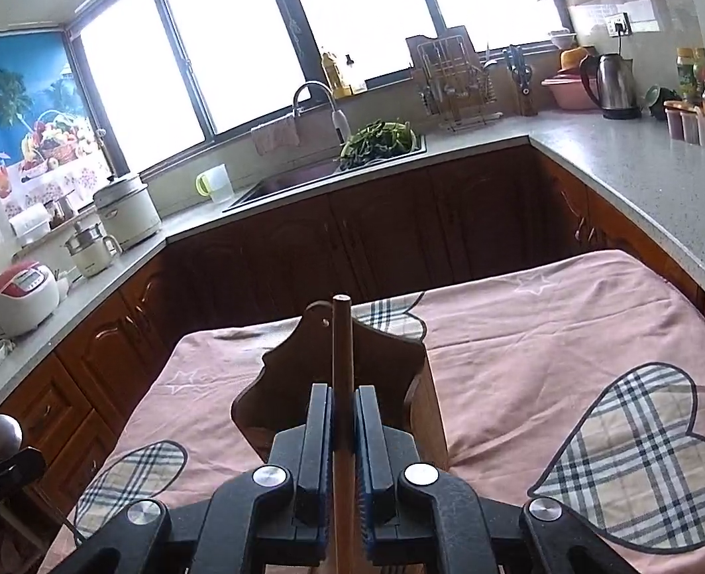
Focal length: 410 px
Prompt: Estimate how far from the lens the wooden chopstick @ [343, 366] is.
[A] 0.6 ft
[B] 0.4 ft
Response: B

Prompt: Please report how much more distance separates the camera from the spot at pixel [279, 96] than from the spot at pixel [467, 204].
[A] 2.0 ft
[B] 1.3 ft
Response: A

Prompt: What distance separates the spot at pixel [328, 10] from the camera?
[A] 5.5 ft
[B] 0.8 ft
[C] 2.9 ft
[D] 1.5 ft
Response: A

